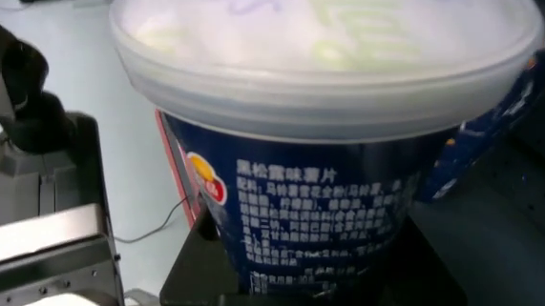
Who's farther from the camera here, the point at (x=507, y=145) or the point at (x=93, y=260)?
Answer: point at (x=93, y=260)
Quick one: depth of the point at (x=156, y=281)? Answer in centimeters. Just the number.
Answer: 111.4
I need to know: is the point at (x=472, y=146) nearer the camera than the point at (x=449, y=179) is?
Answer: Yep.
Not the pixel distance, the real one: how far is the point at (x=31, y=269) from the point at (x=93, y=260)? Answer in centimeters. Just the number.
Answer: 6.8
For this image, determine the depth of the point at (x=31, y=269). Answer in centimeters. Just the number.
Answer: 37.9
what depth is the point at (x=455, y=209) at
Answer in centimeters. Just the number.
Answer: 35.8
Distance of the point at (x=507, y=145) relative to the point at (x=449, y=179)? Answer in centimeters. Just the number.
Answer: 11.8
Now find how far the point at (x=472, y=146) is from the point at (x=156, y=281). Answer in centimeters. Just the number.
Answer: 114.2
